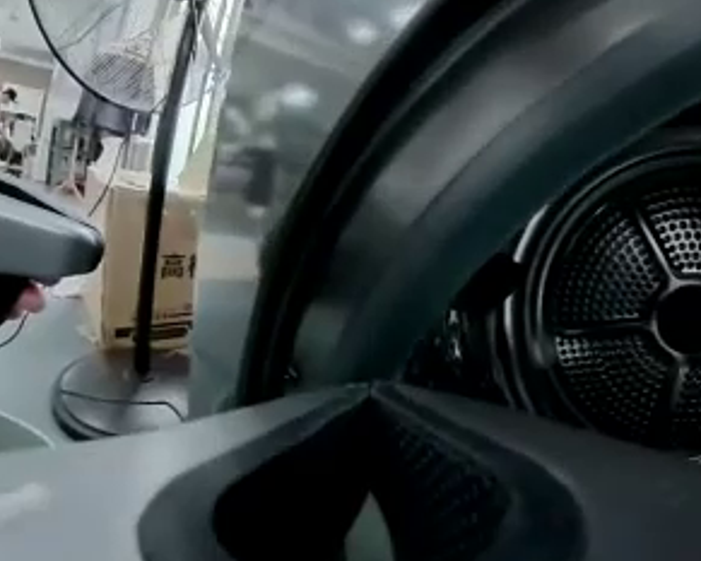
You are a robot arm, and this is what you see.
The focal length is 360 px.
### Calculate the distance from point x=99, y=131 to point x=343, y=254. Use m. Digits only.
3.185

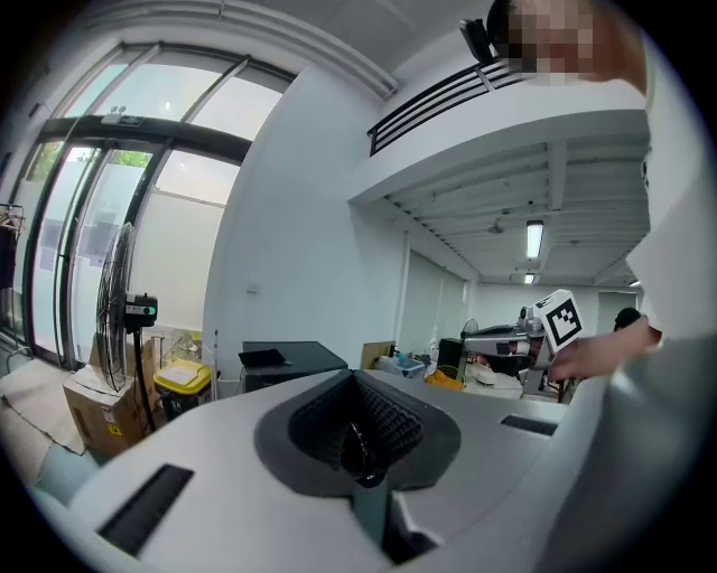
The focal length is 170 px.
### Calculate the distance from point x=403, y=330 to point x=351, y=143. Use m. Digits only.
2.813

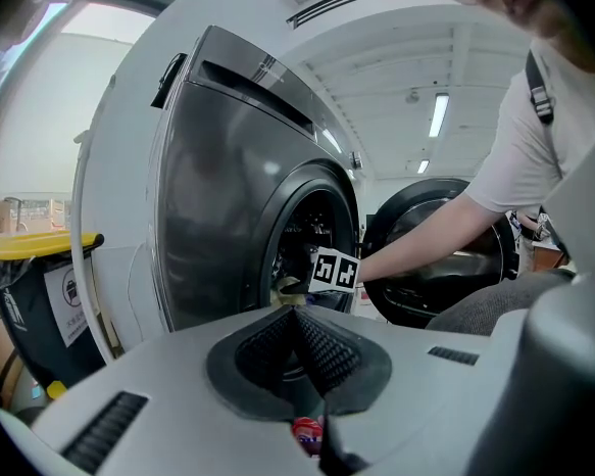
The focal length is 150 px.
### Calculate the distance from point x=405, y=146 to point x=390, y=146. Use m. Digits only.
0.393

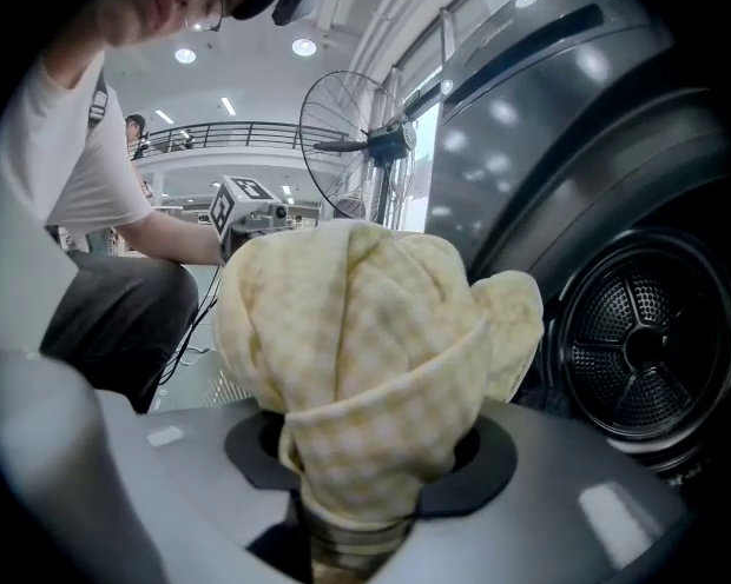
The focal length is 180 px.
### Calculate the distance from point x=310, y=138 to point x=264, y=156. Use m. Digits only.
1.170

